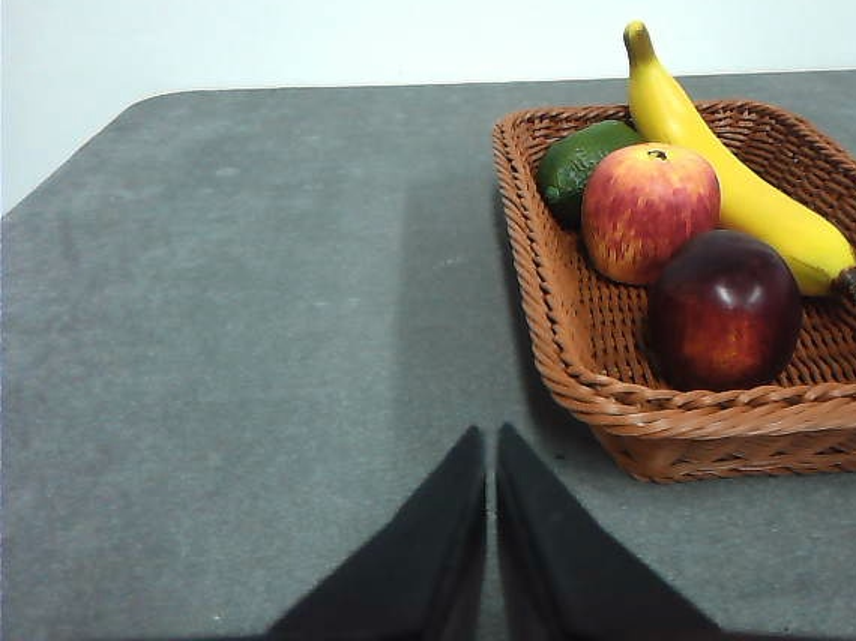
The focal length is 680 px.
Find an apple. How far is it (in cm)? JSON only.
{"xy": [652, 194], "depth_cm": 32.4}
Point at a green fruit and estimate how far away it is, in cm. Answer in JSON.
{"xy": [565, 168], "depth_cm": 39.3}
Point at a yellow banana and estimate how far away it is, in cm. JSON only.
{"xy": [759, 209], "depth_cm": 35.6}
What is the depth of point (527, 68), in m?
0.707
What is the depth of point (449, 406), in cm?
29.9
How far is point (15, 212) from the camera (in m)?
0.455
